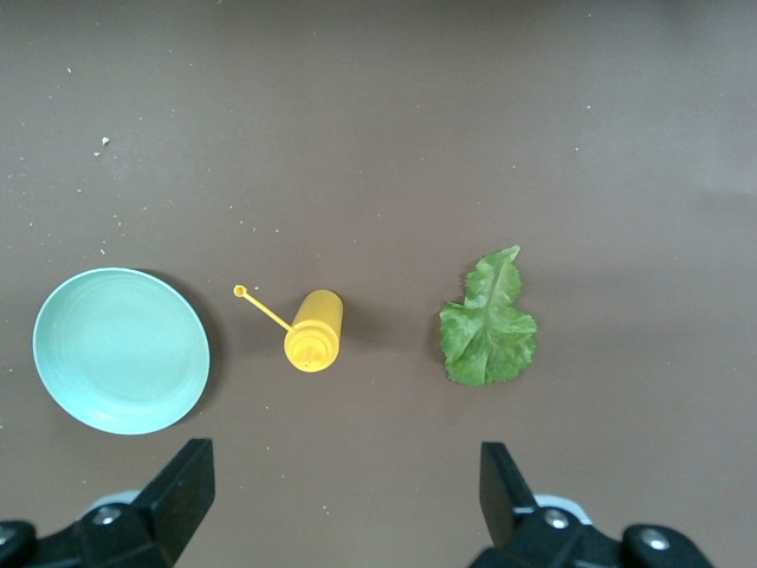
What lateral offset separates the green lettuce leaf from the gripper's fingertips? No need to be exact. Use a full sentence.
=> To line the gripper up with the green lettuce leaf, it needs to move 138 mm to the right.
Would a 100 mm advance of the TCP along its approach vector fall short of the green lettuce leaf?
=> Yes
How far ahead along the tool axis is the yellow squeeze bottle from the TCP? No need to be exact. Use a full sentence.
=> For the fingertips to be even with the yellow squeeze bottle, the arm must advance 225 mm.
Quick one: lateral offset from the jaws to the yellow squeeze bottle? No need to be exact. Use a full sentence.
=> The horizontal offset in the image from the tool tip to the yellow squeeze bottle is 44 mm to the left.
